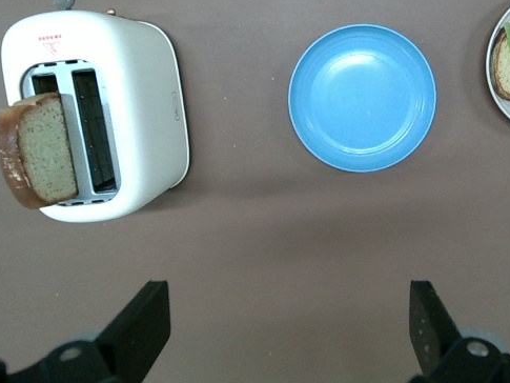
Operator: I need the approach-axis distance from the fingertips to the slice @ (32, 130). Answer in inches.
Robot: Approximately 8.3 in.
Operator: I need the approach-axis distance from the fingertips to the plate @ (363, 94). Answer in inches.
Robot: Approximately 16.1 in.
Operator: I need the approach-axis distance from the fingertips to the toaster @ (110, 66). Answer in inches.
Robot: Approximately 10.1 in.
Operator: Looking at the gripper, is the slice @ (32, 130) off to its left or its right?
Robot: Left!
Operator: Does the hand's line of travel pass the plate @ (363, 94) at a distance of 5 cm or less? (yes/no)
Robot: No
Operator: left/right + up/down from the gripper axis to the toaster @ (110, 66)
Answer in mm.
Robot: You'd move 199 mm left and 109 mm up.
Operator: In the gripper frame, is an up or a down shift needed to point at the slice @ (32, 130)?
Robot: Move up.
